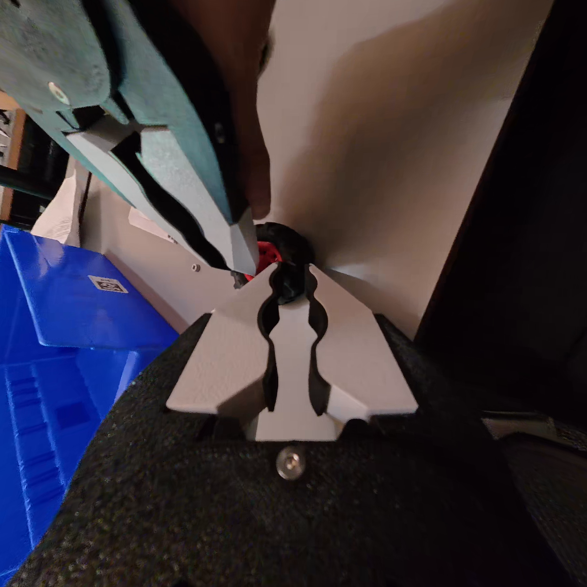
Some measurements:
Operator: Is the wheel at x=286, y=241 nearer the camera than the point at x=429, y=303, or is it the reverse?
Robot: The point at x=429, y=303
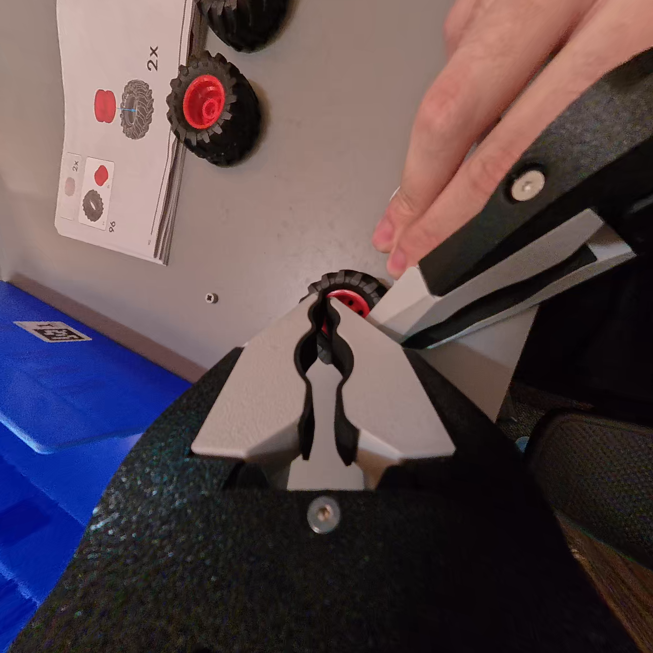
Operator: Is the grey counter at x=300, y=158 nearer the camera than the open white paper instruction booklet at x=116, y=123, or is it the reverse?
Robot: The grey counter
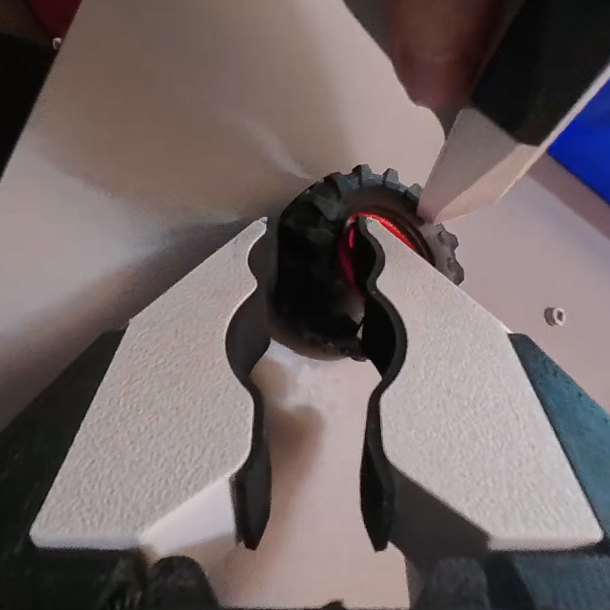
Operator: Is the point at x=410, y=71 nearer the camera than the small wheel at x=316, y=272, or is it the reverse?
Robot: The point at x=410, y=71
